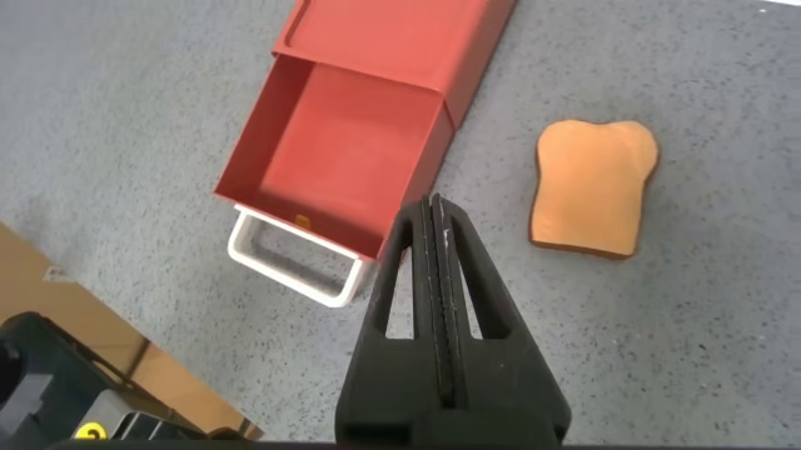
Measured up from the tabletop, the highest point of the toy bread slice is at 1.0 inches.
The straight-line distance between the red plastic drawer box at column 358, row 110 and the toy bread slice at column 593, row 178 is 9.8 inches.
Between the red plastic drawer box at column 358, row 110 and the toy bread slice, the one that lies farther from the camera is the red plastic drawer box.
